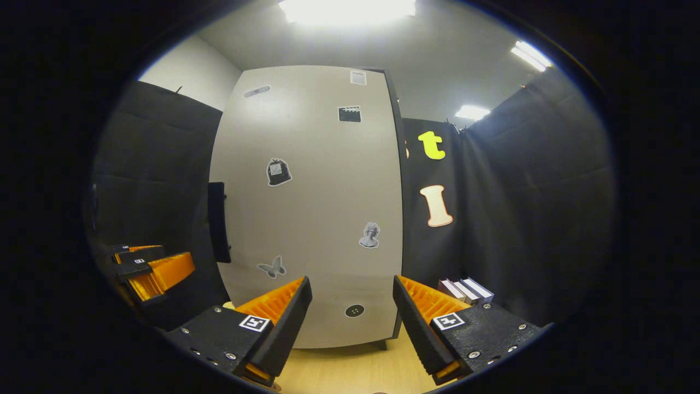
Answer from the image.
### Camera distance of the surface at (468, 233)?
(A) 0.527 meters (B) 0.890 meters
(B)

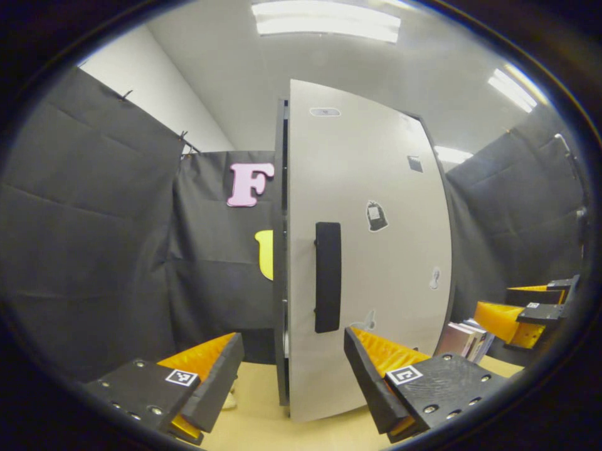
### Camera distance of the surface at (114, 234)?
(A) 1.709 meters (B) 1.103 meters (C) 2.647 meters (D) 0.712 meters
(D)

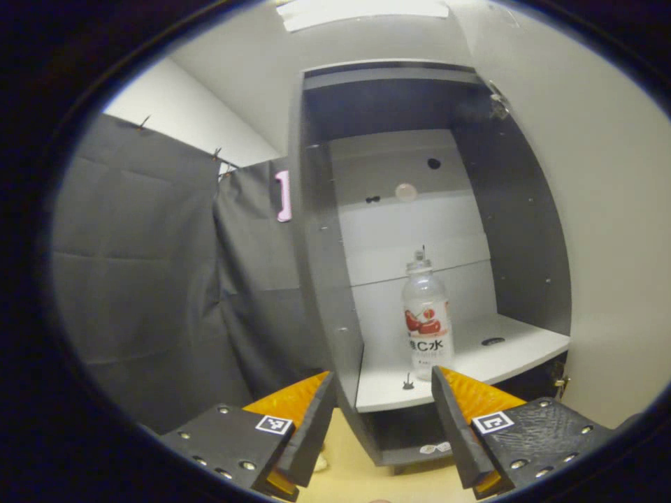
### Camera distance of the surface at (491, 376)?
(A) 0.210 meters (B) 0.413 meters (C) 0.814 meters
(A)

